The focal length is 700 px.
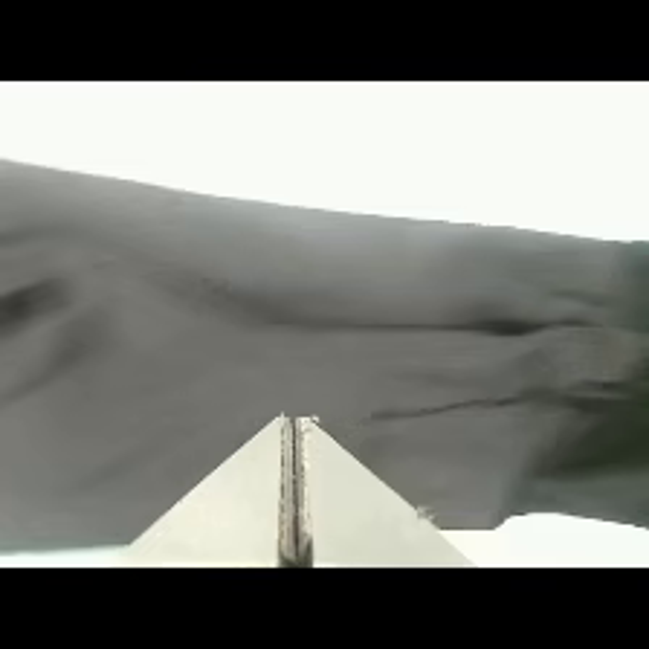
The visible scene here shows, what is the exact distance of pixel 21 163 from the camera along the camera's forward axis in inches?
11.42

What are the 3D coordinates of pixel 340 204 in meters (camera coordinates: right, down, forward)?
(0.019, -0.066, 0.349)

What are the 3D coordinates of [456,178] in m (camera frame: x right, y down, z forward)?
(0.082, -0.085, 0.373)

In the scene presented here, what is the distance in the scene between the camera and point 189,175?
1.047 feet

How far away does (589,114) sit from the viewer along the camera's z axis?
1.321ft

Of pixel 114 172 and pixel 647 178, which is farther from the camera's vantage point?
pixel 647 178

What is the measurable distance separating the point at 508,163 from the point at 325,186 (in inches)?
4.41

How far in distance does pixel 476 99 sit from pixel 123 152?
0.624 ft

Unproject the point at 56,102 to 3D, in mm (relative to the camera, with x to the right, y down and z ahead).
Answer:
(-103, -98, 293)

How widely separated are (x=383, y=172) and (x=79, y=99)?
0.492ft

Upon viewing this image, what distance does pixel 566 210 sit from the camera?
40.4 cm

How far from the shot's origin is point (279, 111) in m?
0.331

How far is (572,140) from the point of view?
400 mm

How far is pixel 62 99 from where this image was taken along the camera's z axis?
0.962 ft

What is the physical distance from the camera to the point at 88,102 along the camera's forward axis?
29.8 centimetres

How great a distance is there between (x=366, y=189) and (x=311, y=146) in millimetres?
36

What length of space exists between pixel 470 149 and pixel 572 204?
76mm

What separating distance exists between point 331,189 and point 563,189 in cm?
14.7

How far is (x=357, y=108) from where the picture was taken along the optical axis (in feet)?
1.138
